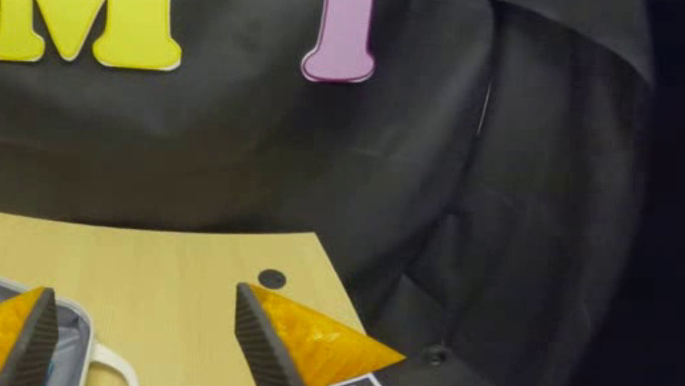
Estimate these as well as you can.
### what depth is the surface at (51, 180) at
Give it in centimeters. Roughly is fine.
Roughly 68 cm from the viewpoint.

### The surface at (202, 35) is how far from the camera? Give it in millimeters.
Roughly 651 mm from the viewpoint.

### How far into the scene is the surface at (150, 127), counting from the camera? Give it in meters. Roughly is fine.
Maybe 0.69 m.

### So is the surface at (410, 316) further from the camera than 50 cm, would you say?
yes

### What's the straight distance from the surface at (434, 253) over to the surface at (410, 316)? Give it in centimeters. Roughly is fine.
Somewhere around 22 cm.

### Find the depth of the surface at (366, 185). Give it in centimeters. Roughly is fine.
About 92 cm from the camera.

